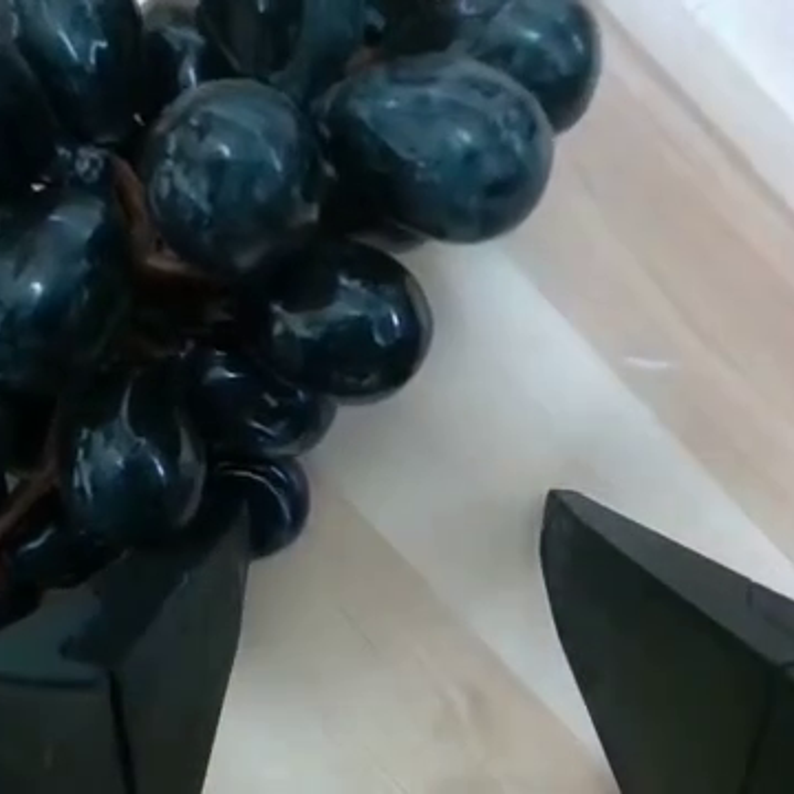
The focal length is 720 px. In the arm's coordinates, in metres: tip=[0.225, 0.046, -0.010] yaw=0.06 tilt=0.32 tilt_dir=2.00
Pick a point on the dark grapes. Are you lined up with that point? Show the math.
Dark grapes: pixel (104, 243)
Where the gripper would land: (404, 515)
Offset right in the picture: about -0.029 m
Offset up in the picture: about 0.036 m
Picture right, in the arm's axes = (cos(yaw), sin(yaw)) = (cos(0.06), sin(0.06)) = (0.998, 0.060)
Picture up, in the arm's axes = (-sin(yaw), cos(yaw)) = (-0.060, 0.998)
Move = offset right * picture right + offset up * picture up = -0.029 * (0.998, 0.060) + 0.036 * (-0.060, 0.998) = (-0.031, 0.034) m
New position = tip + move = (0.225, 0.046) + (-0.031, 0.034) = (0.194, 0.080) m
Length of the move = sqrt((-0.031)^2 + 0.034^2) = 0.046 m
Lined up (within 0.02 m)? 0.046 >= 0.02, so no
